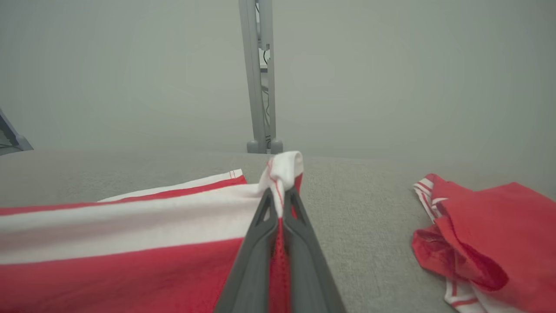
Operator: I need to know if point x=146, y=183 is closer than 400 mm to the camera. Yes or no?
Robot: yes
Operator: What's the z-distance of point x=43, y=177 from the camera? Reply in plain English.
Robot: Point x=43, y=177 appears at a camera distance of 32.7 cm.
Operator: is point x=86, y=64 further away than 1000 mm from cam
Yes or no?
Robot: no
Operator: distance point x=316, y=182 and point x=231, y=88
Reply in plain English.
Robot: distance from point x=316, y=182 to point x=231, y=88 is roughly 43.3 cm
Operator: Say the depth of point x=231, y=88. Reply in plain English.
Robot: Point x=231, y=88 lies at roughly 59.5 cm from the camera.
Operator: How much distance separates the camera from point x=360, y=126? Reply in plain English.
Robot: Point x=360, y=126 lies at roughly 61.3 cm from the camera.
